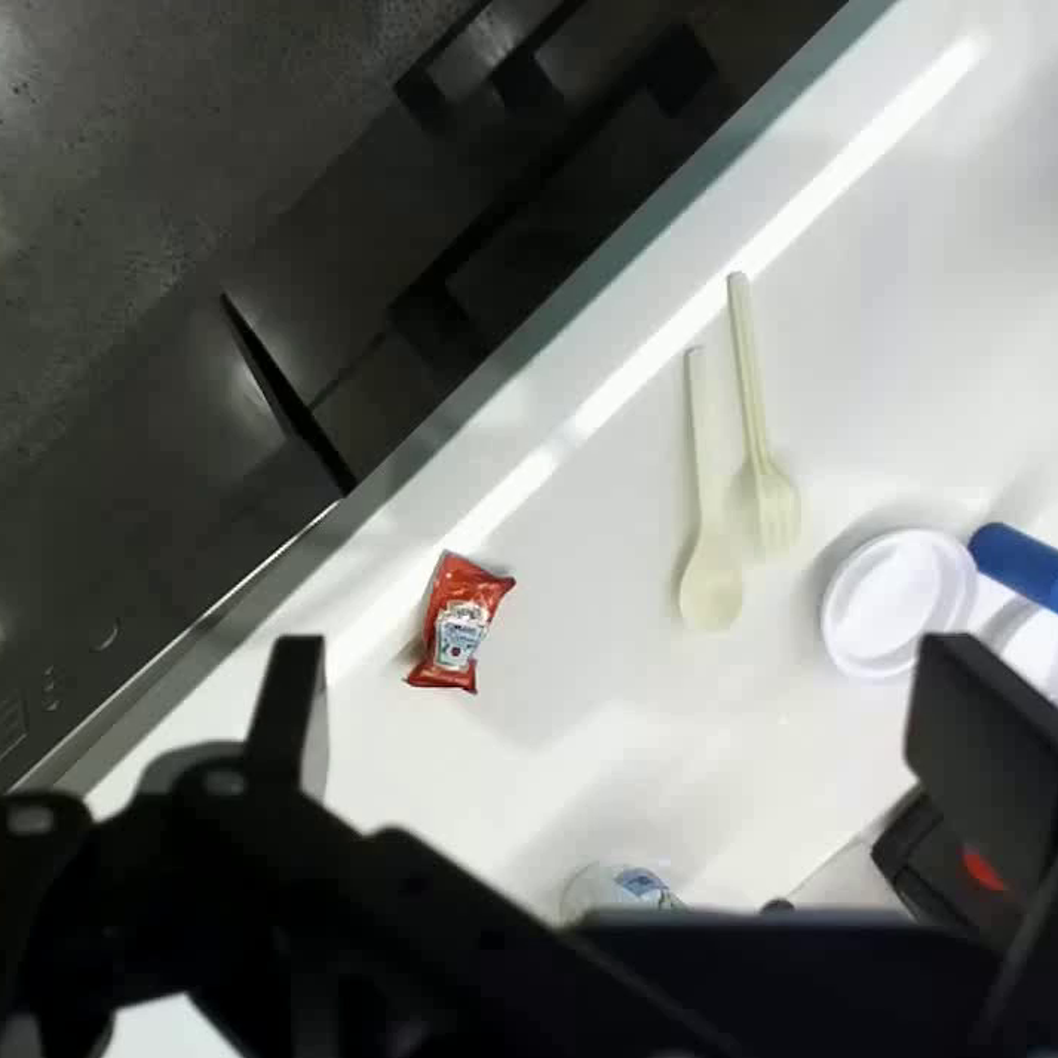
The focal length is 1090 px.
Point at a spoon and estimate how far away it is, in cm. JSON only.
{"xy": [711, 555], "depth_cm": 54.7}
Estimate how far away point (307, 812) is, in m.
0.111
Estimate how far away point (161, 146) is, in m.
1.202
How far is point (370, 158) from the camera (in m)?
1.049
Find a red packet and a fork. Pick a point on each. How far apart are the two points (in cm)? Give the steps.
Red packet: at (462, 623), depth ≈ 51.8 cm
Fork: at (770, 490), depth ≈ 53.8 cm
Gap in the image plane ≈ 16.6 cm
Depth gap = 53.8 - 51.8 = 2.0 cm
Straight-line distance = √(gap in the image plane² + depth gap²) = √(16.6² + 2.0²) = 16.7 cm
